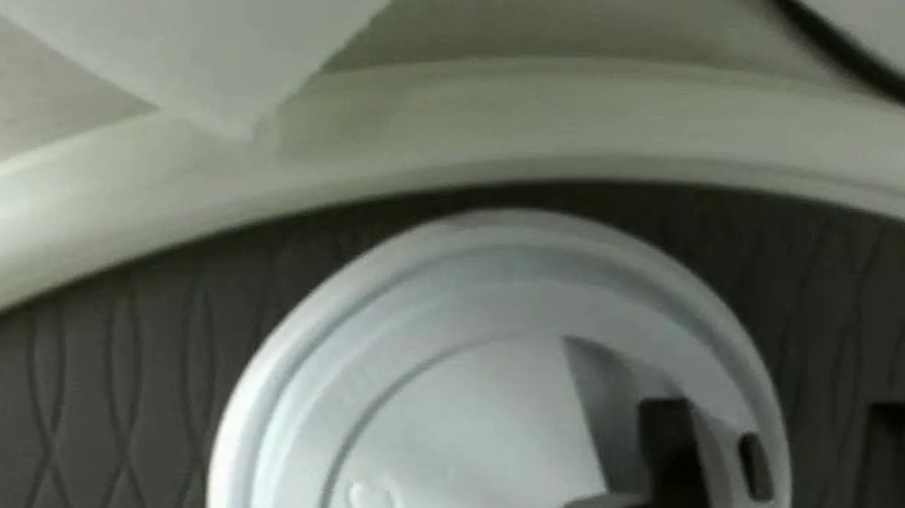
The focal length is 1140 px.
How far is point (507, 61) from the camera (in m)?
0.177
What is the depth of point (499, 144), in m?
0.167
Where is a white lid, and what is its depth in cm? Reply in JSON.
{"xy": [456, 418], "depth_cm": 15.9}
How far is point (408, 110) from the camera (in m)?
0.166
